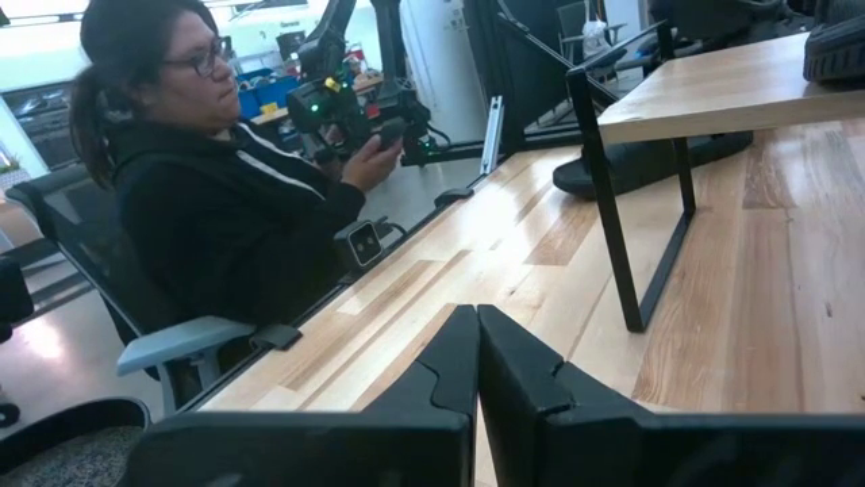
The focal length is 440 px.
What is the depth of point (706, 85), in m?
0.255
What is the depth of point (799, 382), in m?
0.231
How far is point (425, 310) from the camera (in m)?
0.406
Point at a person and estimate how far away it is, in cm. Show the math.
Position in the image: (216, 203)
Opposite edges: (76, 82), (337, 260)
Apparent size = √((337 - 76)² + (260 - 82)²) = 316 px
Real size ≈ 39.3 cm
Distance from the camera = focal length · real size / apparent size = 440 · 39.3 / 316 = 54.7 cm
